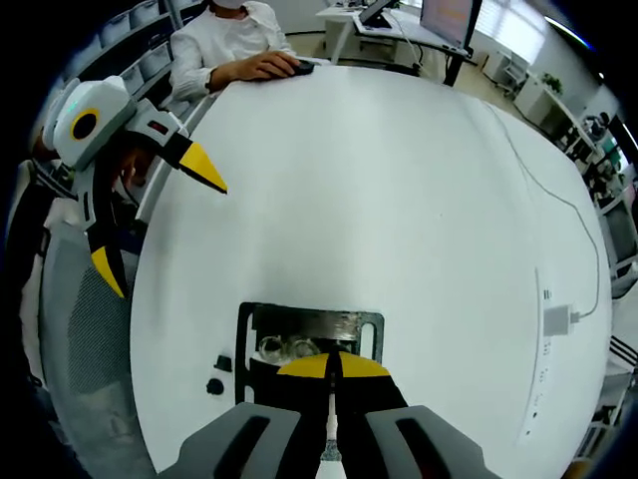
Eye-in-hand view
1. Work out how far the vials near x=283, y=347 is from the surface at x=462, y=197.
26.6 cm
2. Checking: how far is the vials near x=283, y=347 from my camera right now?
13.7 cm
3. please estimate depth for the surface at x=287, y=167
24.0 cm
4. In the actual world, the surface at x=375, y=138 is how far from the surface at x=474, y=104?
34.7 cm
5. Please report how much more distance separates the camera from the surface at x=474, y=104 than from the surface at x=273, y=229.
10.1 cm
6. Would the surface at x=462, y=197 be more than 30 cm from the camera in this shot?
no
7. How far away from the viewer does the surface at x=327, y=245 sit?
21.0 cm
